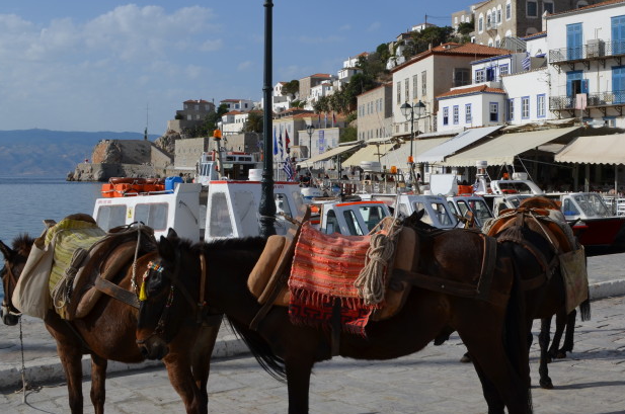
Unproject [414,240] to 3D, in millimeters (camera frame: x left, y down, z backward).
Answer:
(-655, 212, -4770)

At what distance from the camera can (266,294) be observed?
15.5ft

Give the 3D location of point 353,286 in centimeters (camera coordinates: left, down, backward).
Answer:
(-25, 49, -463)

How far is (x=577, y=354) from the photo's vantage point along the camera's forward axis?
8040 millimetres

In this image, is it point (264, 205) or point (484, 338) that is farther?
point (264, 205)

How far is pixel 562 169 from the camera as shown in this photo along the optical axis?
3701 centimetres

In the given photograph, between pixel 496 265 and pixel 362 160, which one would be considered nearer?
pixel 496 265

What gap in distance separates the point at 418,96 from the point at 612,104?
22.9m

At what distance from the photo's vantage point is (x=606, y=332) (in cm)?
906

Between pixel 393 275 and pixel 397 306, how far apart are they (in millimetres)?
189

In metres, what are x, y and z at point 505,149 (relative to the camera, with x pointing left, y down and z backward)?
(-8.37, -2.50, -31.95)

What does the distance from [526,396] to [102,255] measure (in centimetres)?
301

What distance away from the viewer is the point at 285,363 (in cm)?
484

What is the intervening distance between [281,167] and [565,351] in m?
20.8

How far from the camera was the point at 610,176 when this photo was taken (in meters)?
37.3

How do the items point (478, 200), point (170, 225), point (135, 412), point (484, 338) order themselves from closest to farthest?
point (484, 338), point (135, 412), point (170, 225), point (478, 200)

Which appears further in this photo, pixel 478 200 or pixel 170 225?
pixel 478 200

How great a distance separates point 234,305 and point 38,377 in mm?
3329

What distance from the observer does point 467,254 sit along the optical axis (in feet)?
15.8

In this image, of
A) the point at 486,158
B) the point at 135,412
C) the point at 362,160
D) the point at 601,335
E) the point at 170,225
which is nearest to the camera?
the point at 135,412

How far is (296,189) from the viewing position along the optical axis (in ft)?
50.8

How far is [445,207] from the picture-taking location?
57.6ft

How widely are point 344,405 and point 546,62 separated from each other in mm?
41717
